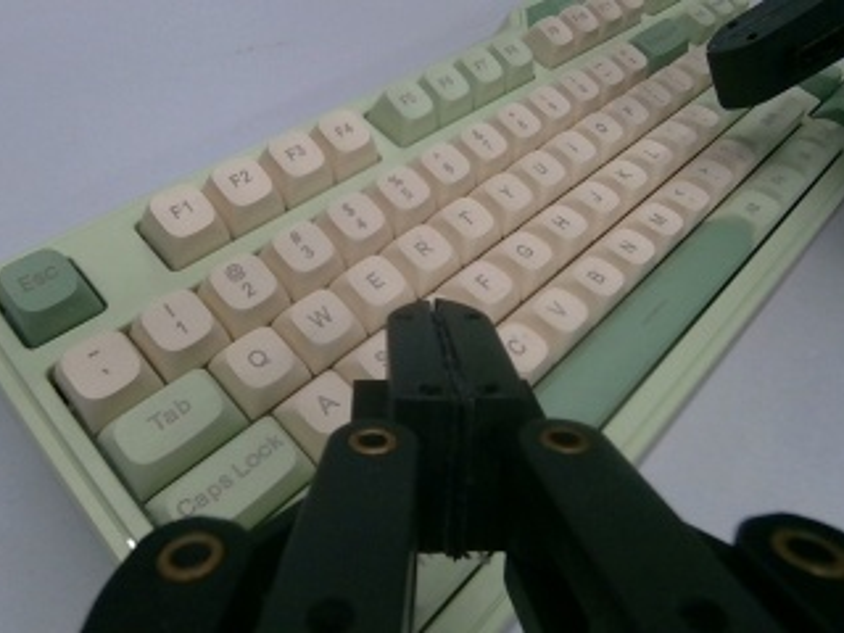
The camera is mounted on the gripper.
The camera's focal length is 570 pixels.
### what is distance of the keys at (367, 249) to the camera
The keys at (367, 249) sits about 16 centimeters away.

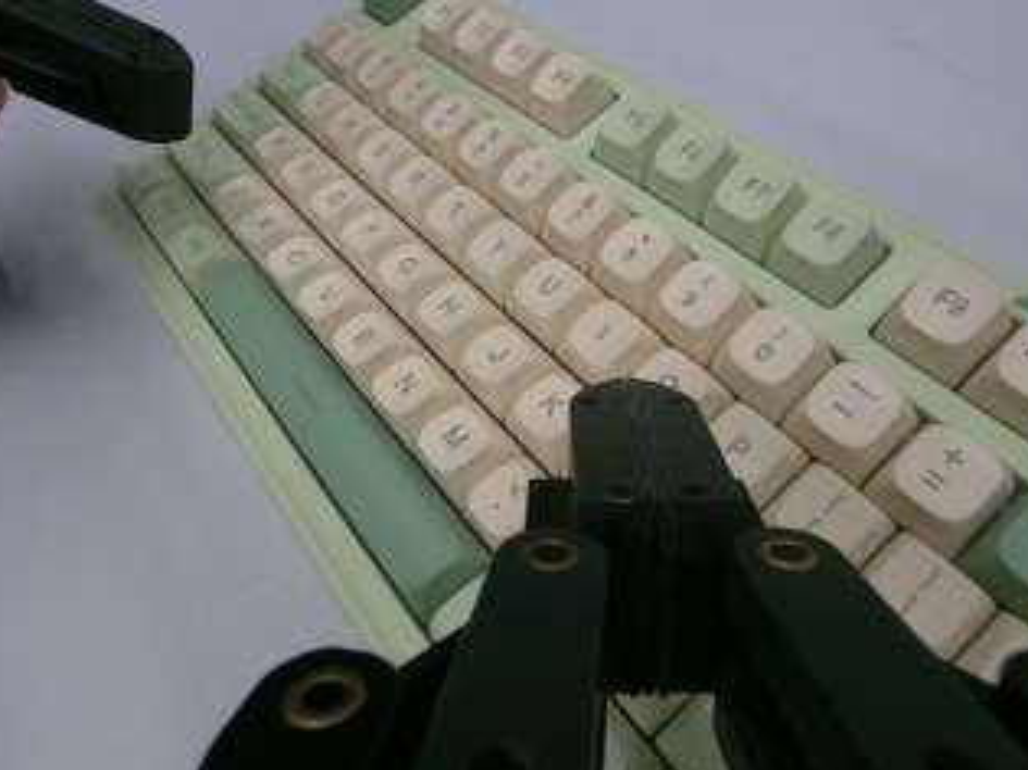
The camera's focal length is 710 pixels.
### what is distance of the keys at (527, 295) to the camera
The keys at (527, 295) sits about 16 centimeters away.

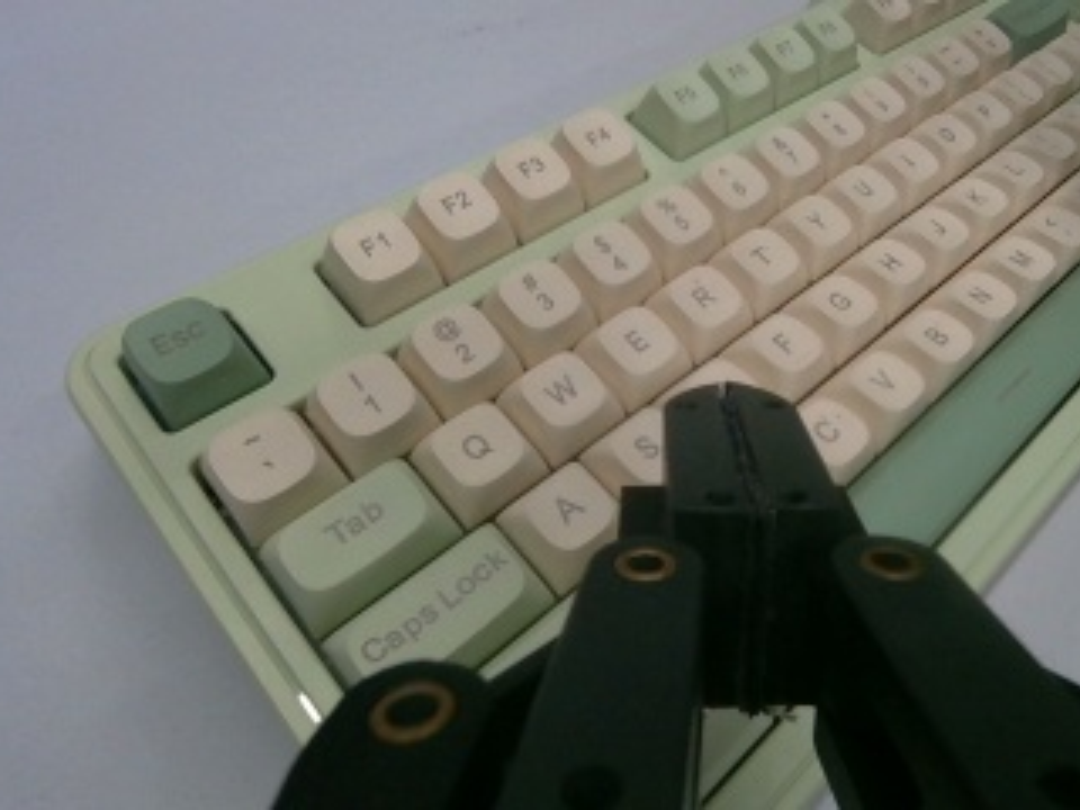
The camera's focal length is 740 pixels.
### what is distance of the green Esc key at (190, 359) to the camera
The green Esc key at (190, 359) sits about 12 centimeters away.

